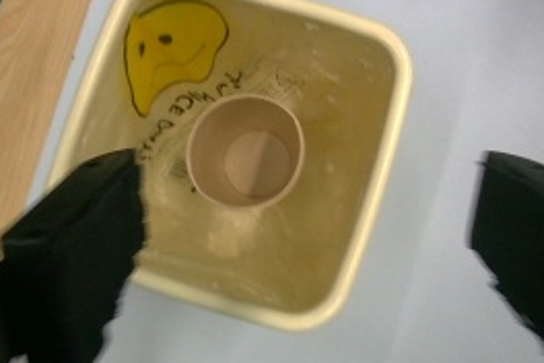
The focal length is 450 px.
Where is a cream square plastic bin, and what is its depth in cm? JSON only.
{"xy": [207, 38], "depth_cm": 27.5}
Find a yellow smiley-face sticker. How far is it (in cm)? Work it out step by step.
Location: (176, 34)
Edge pixels: (127, 73), (222, 16)
Size in pixels = √((222 - 127)² + (73 - 16)²) = 111 px
Actual size ≈ 6.4 cm
Distance from the camera = focal length · actual size / size in pixels = 450 · 6.4 / 111 = 25.9 cm
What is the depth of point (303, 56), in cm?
27.8
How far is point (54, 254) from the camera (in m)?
0.064
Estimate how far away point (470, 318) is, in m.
0.340
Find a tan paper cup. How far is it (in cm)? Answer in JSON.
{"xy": [246, 145], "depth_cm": 35.9}
